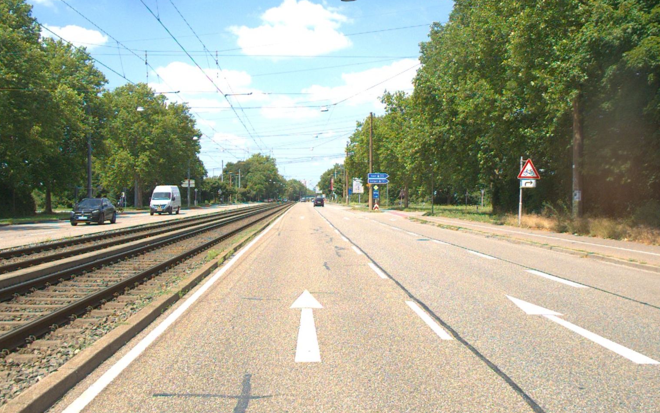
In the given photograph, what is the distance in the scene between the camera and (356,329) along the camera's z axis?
8323 millimetres

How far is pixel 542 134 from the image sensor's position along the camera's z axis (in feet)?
117

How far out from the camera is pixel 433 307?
10219mm

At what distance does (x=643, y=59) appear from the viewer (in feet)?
67.4

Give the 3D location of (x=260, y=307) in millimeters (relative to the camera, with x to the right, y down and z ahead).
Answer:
(-992, 1379, 9986)

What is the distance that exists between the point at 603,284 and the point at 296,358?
8531 millimetres

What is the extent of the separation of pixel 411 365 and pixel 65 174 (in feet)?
231

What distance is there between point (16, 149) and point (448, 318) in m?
53.0

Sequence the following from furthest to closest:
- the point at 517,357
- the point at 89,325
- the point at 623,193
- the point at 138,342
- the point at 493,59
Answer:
1. the point at 493,59
2. the point at 623,193
3. the point at 89,325
4. the point at 138,342
5. the point at 517,357

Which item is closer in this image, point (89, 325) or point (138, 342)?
point (138, 342)

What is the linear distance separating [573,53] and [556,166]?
13.7 meters

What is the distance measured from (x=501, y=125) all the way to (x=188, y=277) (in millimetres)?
33329

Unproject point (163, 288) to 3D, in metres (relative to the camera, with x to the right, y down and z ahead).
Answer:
(-2.67, 1.26, 11.20)

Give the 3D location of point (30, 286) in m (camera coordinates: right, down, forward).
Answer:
(-4.80, 1.22, 11.12)

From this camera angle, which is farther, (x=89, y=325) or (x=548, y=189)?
(x=548, y=189)

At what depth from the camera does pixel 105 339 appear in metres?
7.00

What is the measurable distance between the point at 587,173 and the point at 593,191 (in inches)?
193

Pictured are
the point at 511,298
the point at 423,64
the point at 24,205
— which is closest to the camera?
the point at 511,298

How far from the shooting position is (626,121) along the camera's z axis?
78.8 ft

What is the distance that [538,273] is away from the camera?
1520 centimetres

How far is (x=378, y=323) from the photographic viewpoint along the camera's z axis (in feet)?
29.1

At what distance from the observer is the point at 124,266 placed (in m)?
15.9

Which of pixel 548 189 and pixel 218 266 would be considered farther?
pixel 548 189
